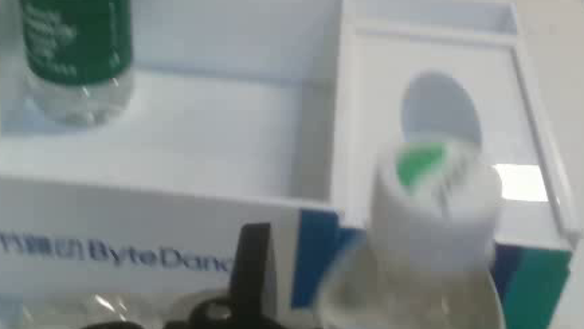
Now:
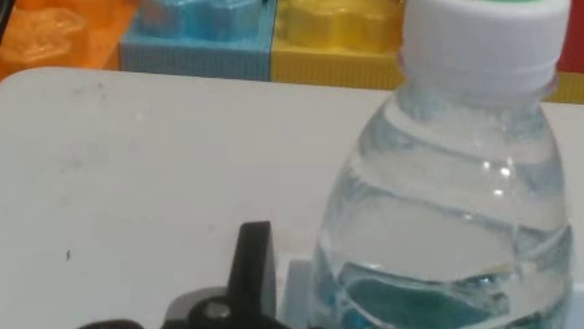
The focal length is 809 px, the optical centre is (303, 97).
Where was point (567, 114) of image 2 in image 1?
out of view
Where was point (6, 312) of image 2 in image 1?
out of view
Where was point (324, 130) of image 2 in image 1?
out of view
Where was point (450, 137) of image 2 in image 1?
out of view
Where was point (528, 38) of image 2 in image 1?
out of view
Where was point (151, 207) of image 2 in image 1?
out of view
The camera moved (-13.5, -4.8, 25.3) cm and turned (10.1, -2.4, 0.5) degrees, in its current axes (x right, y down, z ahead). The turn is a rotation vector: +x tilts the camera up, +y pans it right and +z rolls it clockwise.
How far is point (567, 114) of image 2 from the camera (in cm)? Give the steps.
Match in image 1: out of view, so can't triangulate
Estimated depth ≈ 52.2 cm
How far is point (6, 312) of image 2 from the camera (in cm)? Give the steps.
Match in image 1: out of view, so can't triangulate
Estimated depth ≈ 33.4 cm
